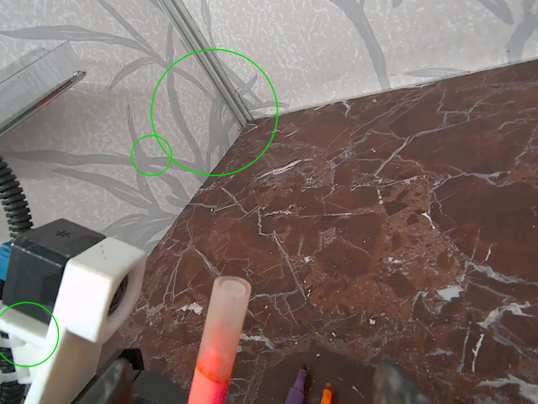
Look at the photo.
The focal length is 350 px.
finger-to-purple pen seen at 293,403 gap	28 centimeters
